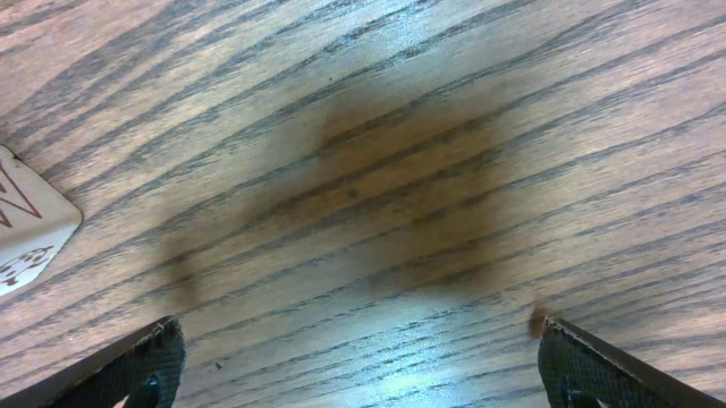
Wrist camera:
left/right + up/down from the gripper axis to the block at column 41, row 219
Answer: 3.2 inches to the left, then 1.1 inches up
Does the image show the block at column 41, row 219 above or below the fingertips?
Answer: above
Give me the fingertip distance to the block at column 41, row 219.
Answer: approx. 3.4 inches
